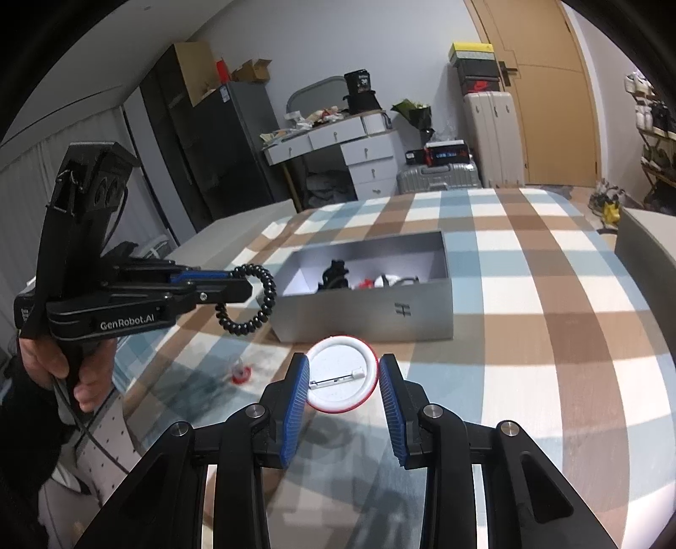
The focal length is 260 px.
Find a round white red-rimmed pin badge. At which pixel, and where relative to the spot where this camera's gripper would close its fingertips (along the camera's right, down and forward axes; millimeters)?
[341, 373], offset (-3, 2, -8)

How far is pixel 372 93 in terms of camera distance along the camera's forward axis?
130.6 cm

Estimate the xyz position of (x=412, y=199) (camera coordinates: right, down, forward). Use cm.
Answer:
(15.1, -21.0, 54.5)

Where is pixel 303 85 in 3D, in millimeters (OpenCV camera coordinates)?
(-348, -1736, 1646)

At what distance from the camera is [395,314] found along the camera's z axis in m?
0.21

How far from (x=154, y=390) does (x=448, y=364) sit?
1.172ft

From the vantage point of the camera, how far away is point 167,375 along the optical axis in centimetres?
28.5

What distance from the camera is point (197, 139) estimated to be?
1.77m

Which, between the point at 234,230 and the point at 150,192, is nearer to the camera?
the point at 234,230

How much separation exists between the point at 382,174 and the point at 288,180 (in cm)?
81.0

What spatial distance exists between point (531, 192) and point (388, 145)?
1242 millimetres

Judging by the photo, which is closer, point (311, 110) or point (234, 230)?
point (234, 230)

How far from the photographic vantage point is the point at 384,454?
0.495 ft

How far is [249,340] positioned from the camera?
0.30 m

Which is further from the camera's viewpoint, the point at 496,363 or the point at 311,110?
the point at 311,110

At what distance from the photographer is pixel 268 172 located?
1.85 meters

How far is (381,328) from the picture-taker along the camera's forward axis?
226 millimetres

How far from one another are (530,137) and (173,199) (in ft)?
11.56
